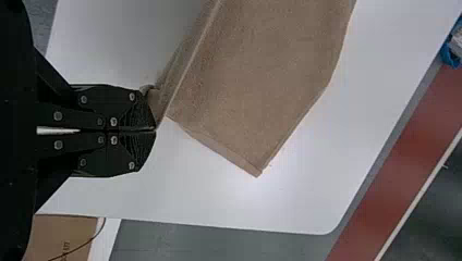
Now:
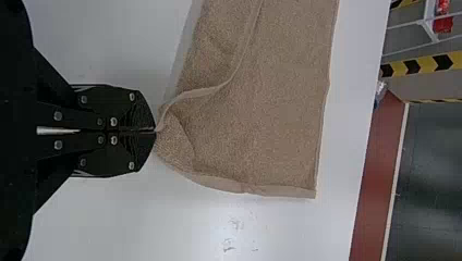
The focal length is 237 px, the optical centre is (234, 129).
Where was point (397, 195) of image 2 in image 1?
[444, 167]
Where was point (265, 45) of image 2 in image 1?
out of view
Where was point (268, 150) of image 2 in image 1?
[298, 83]
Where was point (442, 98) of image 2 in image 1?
out of view
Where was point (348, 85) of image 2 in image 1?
[407, 30]
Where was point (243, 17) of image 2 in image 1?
out of view
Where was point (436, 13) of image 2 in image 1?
out of view
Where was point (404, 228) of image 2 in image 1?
[438, 200]
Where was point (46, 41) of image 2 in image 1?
out of view
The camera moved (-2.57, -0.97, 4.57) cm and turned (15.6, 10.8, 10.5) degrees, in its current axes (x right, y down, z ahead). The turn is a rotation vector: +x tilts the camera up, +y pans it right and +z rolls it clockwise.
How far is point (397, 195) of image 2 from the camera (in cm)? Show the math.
In image 1: (444, 167)
Lens distortion: small
Corrected for the turn = (444, 167) rotated by (-15.6, -10.8, -10.5) degrees = (392, 194)
Parallax in x = 392 - 397 = -5 px, too small to triangulate
Depth by eye ≈ 261.1 cm
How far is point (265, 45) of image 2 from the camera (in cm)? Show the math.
In image 1: out of view, so can't triangulate
Depth by eye ≈ 32.9 cm
